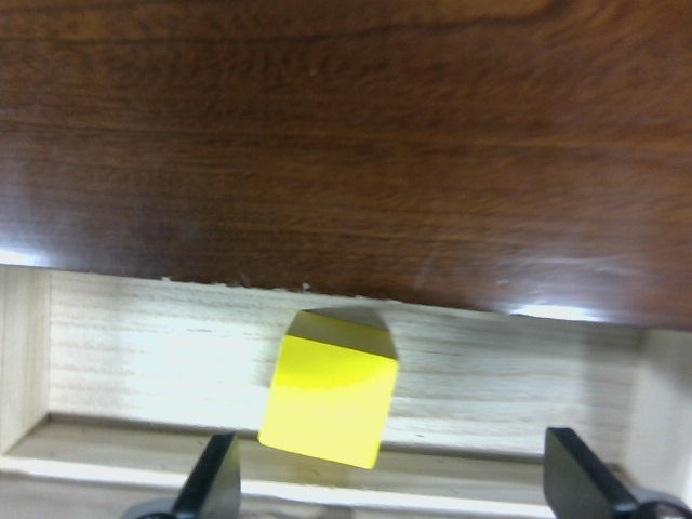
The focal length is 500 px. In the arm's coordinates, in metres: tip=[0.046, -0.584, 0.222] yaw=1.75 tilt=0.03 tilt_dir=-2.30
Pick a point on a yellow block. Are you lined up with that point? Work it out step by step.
Yellow block: at (335, 377)
Going straight down, the gripper lands at: (380, 385)
Offset right in the image ≈ -0.019 m
Offset up in the image ≈ 0.003 m
Image right, in the arm's axes = (cos(yaw), sin(yaw)) = (cos(1.75), sin(1.75)) = (-0.178, 0.984)
Image up, in the arm's axes = (-sin(yaw), cos(yaw)) = (-0.984, -0.178)
Move = offset right × image right + offset up × image up = -0.019 × (-0.178, 0.984) + 0.003 × (-0.984, -0.178) = (0.000, -0.019) m
Target = tip + move = (0.046, -0.584) + (0.000, -0.019) = (0.046, -0.603) m
Distance to move = √(0.000² + (-0.019)²) = 0.019 m
Lined up (within 0.02 m)? 0.019 < 0.02, so yes
